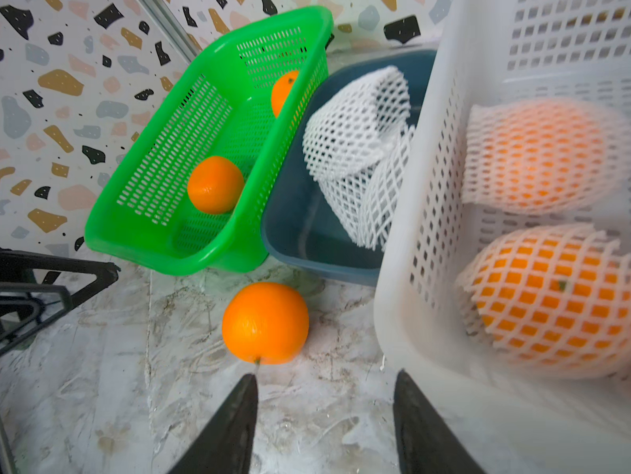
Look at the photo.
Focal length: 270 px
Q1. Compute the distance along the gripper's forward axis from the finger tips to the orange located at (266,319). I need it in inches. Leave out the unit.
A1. 4.0

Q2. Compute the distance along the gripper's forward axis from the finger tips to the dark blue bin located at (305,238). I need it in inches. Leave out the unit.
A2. 8.3

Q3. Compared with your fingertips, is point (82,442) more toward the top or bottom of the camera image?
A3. bottom

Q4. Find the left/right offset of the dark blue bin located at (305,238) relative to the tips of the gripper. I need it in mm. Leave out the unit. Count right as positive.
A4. -25

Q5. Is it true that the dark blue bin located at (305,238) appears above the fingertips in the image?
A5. yes

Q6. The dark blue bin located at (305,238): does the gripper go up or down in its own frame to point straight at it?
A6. down

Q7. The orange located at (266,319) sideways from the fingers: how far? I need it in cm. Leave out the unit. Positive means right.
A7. -4.9

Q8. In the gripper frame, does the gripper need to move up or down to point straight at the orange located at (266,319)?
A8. down

